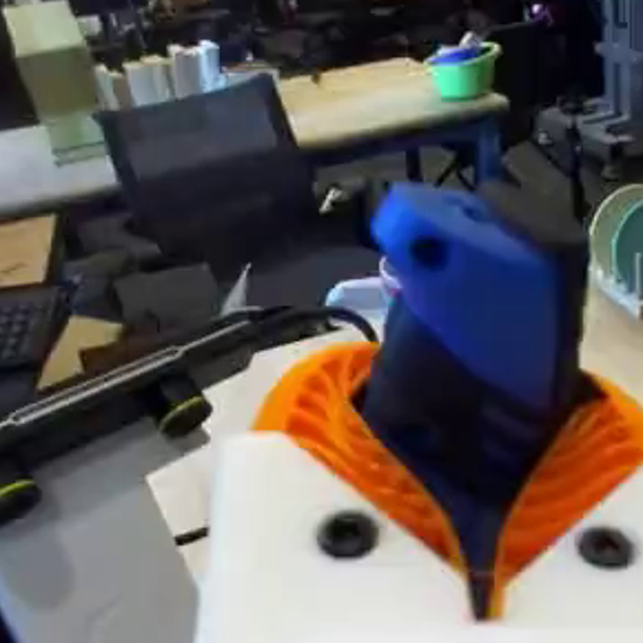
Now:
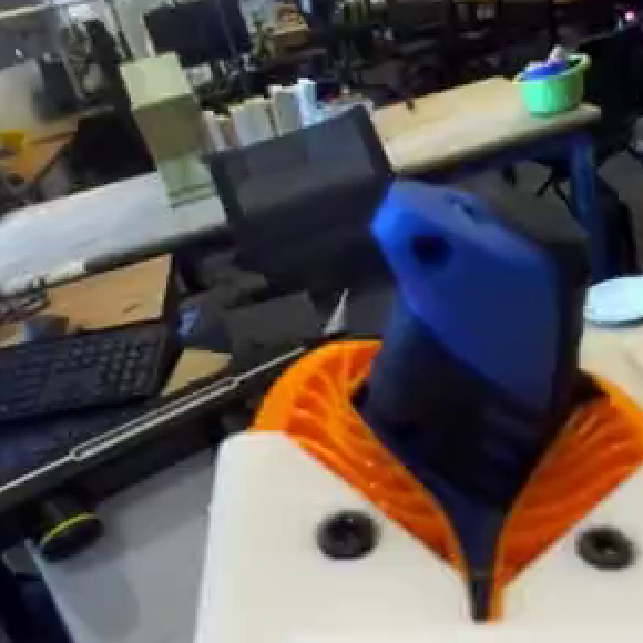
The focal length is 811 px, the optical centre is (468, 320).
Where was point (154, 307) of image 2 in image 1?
[36, 269]
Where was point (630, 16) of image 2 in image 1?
[537, 9]
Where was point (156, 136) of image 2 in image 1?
[41, 88]
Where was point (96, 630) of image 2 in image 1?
[26, 600]
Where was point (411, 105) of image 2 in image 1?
[317, 78]
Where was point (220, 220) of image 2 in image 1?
[111, 183]
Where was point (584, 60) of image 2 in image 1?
[495, 49]
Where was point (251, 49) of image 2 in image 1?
[147, 4]
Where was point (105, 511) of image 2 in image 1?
[41, 477]
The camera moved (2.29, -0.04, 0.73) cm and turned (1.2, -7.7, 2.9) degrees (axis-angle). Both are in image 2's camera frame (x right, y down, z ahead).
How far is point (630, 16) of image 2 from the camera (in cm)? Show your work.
Same point in image 1: (537, 9)
Lens distortion: small
Corrected for the turn = (537, 9) rotated by (-1.2, 7.7, -2.9) degrees = (632, 17)
Parallax in x = 632 - 630 = 2 px, too small to triangulate
Estimated depth ≈ 467.3 cm
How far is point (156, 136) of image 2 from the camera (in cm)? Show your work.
Same point in image 1: (41, 88)
Lens distortion: small
Corrected for the turn = (41, 88) rotated by (-1.2, 7.7, -2.9) degrees = (164, 137)
Parallax in x = 164 - 156 = 8 px, too small to triangulate
Estimated depth ≈ 240.8 cm
